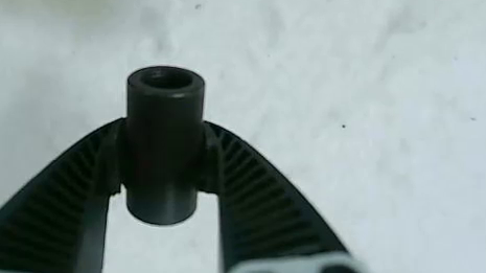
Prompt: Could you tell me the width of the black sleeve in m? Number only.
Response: 0.020

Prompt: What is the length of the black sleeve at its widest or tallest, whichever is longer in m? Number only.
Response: 0.041

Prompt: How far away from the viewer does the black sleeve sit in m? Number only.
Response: 0.112

